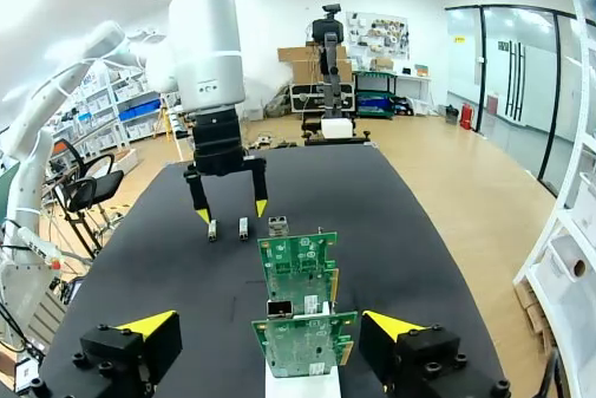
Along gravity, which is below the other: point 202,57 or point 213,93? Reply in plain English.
Of point 202,57 and point 213,93, point 213,93 is lower.
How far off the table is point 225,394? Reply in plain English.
Point 225,394 is 0.0 cm above the table.
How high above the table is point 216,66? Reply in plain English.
Relative to the table, the height of point 216,66 is 28.2 cm.
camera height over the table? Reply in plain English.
The camera is 28.0 cm above the table.
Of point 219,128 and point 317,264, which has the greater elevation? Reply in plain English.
The one that's higher is point 219,128.
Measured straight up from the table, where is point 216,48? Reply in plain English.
Measured up from the table, point 216,48 is at 30.8 cm.
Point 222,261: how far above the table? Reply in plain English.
Measured up from the table, point 222,261 is at 0.0 cm.
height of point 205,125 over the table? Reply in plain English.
Point 205,125 is 20.0 cm above the table.
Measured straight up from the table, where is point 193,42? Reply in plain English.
Measured up from the table, point 193,42 is at 32.4 cm.
